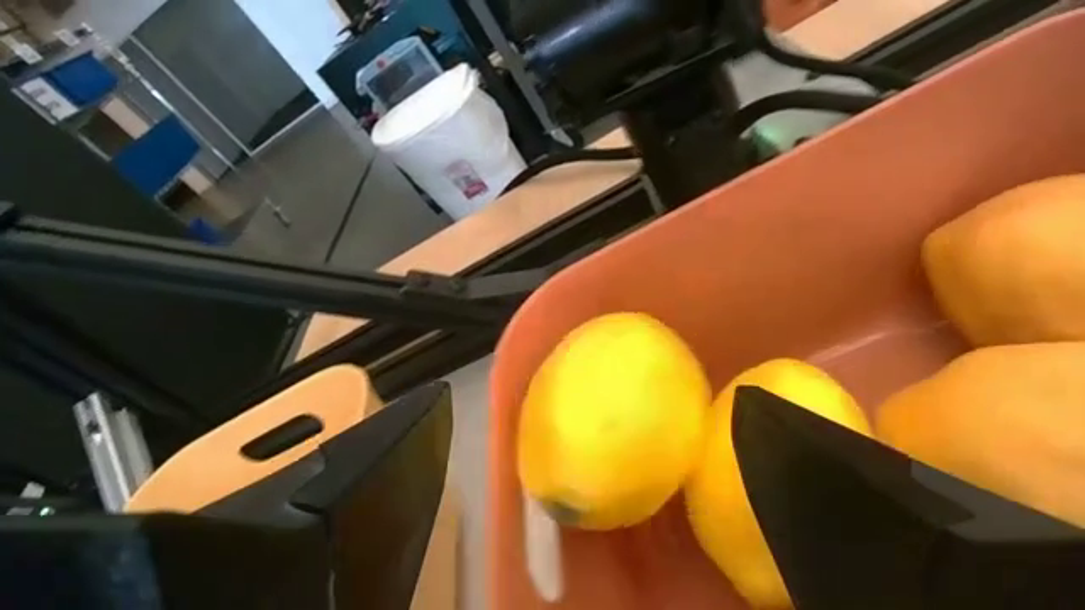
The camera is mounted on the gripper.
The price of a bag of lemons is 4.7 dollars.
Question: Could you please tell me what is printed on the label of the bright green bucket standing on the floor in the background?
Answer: The bucket is actually white.

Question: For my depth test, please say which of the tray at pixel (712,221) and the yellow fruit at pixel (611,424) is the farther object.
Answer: The tray

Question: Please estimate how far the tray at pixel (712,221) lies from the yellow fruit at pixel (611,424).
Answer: 76mm

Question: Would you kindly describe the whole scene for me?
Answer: A gripper with dark fingers is reaching over an orange-red container that holds several yellow fruits. Beside it is a light orange object with a slot-shaped opening, along with black bars and cables. The background shows a room with a grey floor, a white bucket and some shelving with blue items.

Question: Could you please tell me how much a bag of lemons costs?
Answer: A bag of lemons costs 4.7 dollars.

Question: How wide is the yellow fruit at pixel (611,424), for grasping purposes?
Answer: 60mm

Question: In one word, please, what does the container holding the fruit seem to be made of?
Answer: Plastic

